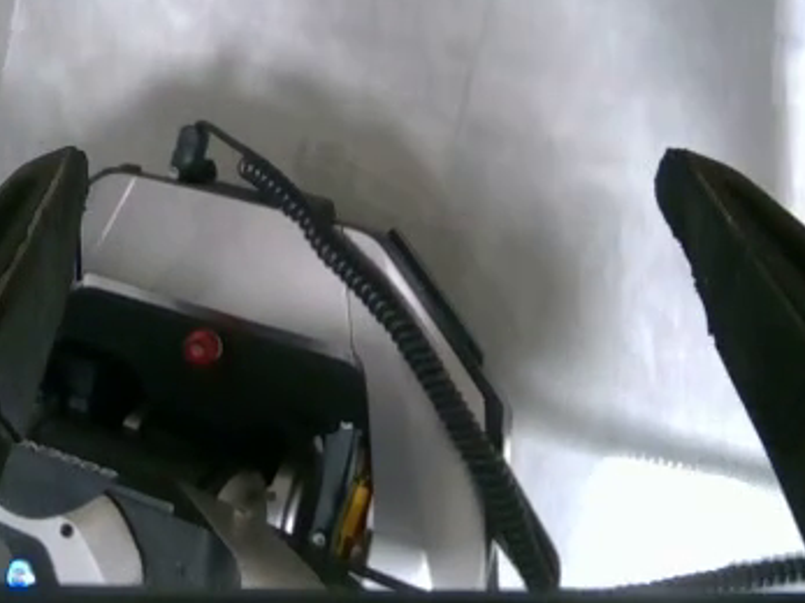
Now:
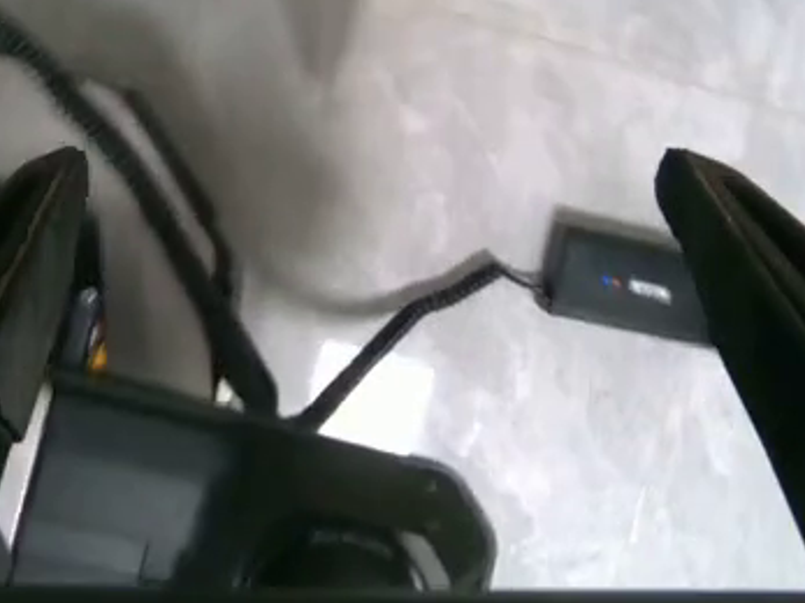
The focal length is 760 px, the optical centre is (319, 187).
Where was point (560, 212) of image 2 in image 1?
out of view
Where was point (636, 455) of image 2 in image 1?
out of view
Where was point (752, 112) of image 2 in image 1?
out of view
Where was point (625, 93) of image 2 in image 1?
out of view
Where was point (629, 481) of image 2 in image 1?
out of view
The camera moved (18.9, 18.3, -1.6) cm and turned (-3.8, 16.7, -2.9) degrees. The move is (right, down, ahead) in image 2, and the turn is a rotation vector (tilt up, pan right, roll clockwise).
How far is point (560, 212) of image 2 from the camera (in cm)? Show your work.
In image 1: out of view, so can't triangulate
Depth by eye ≈ 83.3 cm
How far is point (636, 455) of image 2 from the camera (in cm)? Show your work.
In image 1: out of view, so can't triangulate
Depth by eye ≈ 84.5 cm
